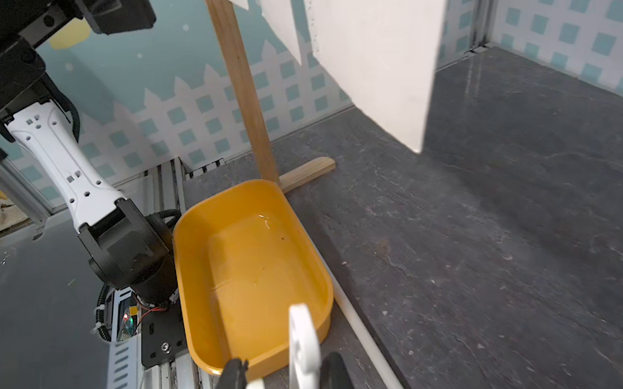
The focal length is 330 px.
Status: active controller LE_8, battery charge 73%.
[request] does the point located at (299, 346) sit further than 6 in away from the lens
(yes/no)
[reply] no
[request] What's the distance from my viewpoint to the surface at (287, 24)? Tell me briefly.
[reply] About 8.0 in.
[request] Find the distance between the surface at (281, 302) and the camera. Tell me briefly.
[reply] Estimated at 16.3 in.
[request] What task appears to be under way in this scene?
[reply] Possibly placing a held white object into a bin.
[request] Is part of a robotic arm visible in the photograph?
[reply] Yes, on the left side.
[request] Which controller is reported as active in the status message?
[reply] The active controller is reported as LE_8.
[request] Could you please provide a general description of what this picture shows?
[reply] The picture shows a robot workspace with a dark grey surface, an empty yellow-orange bin, a wooden stand, hanging white sheets, and a white and black robotic arm on the left.
